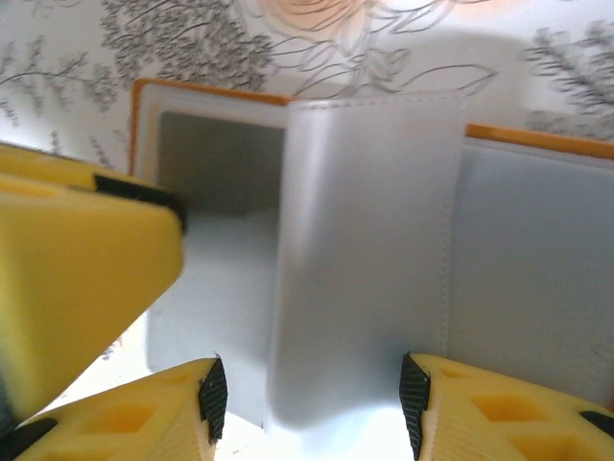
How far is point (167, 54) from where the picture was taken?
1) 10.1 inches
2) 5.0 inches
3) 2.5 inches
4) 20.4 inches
2
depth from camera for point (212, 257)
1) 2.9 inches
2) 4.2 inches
2
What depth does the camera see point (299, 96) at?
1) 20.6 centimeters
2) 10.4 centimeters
2
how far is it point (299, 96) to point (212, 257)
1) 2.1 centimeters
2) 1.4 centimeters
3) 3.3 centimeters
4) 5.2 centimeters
4
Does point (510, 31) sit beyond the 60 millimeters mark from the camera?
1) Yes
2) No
1
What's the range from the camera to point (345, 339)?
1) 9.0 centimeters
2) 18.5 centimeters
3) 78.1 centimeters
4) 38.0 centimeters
1
